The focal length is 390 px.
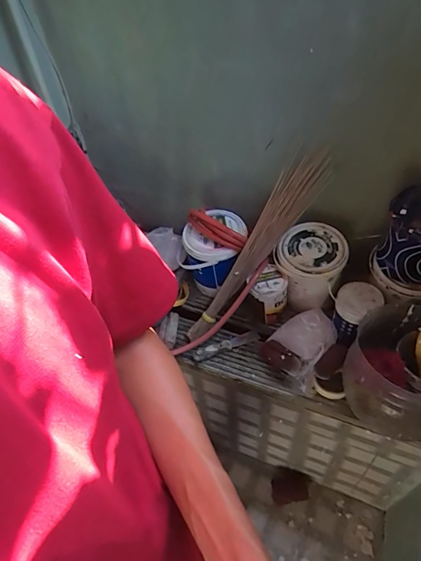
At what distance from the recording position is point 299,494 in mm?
1258

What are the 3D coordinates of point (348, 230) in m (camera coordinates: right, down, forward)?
(0.381, -0.137, 1.066)

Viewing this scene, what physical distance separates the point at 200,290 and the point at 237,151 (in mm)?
415

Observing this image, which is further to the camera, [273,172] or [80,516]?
[273,172]

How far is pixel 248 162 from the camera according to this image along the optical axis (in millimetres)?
1026

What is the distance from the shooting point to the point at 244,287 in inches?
39.67

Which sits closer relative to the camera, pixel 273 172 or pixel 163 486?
pixel 163 486

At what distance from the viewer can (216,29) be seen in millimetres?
872

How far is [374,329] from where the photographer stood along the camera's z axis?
92.0 centimetres

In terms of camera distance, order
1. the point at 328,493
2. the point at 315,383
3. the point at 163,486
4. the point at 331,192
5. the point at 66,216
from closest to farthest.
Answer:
the point at 66,216 < the point at 163,486 < the point at 315,383 < the point at 331,192 < the point at 328,493

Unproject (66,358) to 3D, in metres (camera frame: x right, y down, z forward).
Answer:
(-0.085, 0.046, 0.227)

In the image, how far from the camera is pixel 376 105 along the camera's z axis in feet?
3.331

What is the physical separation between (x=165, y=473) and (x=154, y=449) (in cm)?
2.3

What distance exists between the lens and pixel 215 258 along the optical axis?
1022mm

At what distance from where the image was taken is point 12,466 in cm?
19.6

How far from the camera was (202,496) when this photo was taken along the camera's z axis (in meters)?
0.320

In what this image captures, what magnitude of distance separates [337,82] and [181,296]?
71.3 centimetres

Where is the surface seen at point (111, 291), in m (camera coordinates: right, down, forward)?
(-0.083, 0.009, 0.323)

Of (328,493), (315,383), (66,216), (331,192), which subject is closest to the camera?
(66,216)

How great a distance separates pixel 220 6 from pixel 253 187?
0.415 metres

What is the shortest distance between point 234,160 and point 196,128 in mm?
139

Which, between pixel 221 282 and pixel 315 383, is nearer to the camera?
pixel 315 383

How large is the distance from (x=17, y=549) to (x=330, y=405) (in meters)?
0.834
